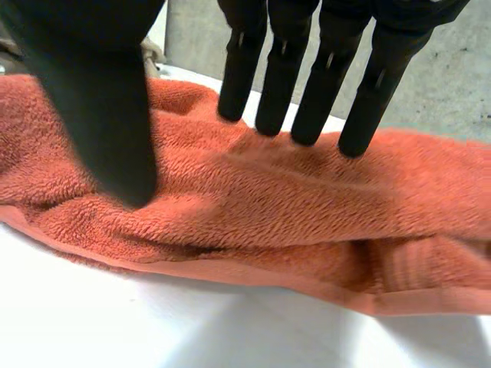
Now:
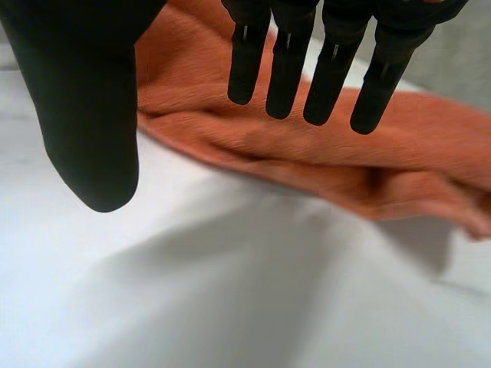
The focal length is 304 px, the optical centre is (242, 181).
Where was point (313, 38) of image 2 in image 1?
[253, 90]
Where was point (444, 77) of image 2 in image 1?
[386, 113]
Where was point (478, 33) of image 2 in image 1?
[406, 71]
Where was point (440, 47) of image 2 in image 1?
hidden
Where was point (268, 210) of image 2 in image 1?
[223, 335]
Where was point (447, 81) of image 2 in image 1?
[390, 117]
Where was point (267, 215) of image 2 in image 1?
[221, 347]
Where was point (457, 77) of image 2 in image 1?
[398, 112]
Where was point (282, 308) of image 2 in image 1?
out of view
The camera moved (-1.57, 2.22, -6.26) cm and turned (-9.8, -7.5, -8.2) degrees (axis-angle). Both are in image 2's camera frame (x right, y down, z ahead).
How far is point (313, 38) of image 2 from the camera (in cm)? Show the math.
Match in image 1: (253, 90)
Lens distortion: small
Without the rotation = (253, 90) rotated by (9.8, 7.5, 8.2) degrees = (313, 33)
Parallax in y = 33 - 38 = -5 px, too small to triangulate
Estimated depth ≈ 73.8 cm
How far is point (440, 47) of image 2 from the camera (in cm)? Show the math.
Match in image 1: hidden, so can't triangulate
Estimated depth ≈ 56.9 cm
